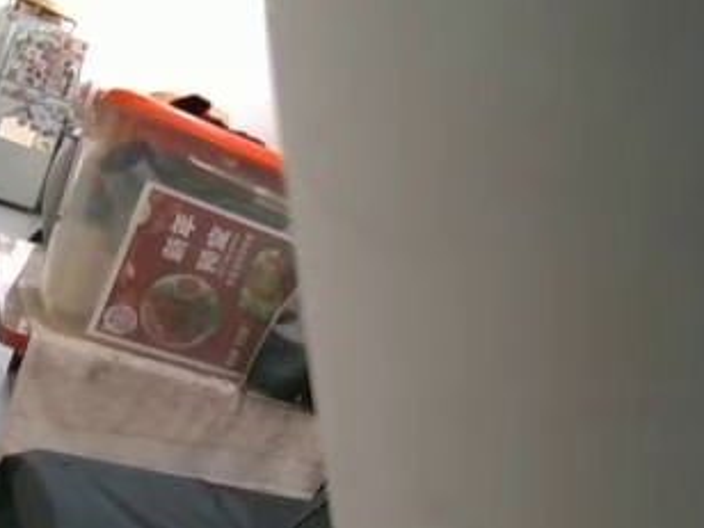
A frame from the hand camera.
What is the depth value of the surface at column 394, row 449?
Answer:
approx. 5.1 centimetres
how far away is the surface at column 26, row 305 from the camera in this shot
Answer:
approx. 115.4 centimetres
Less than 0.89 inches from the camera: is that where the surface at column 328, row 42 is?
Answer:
no
